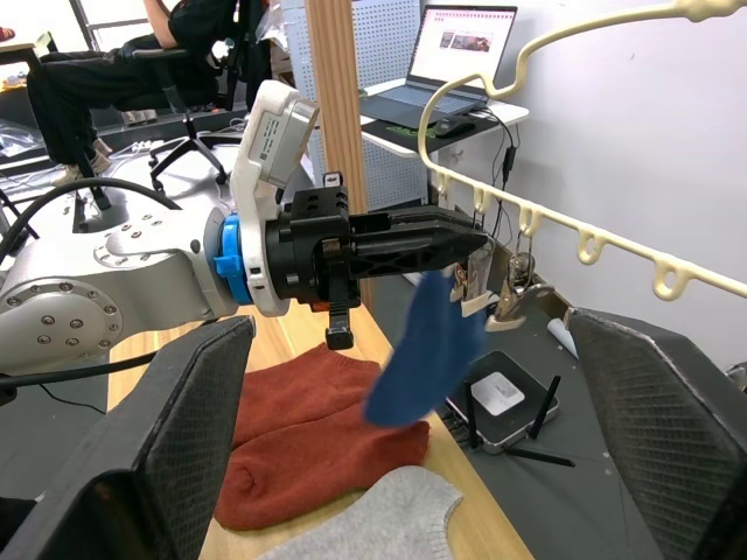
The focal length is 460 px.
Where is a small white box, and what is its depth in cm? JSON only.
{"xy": [496, 397], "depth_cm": 112.3}
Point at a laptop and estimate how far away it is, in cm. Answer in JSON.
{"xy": [468, 34], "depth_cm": 119.4}
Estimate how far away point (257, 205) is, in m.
0.22
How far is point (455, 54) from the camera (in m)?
1.23
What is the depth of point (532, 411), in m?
1.09
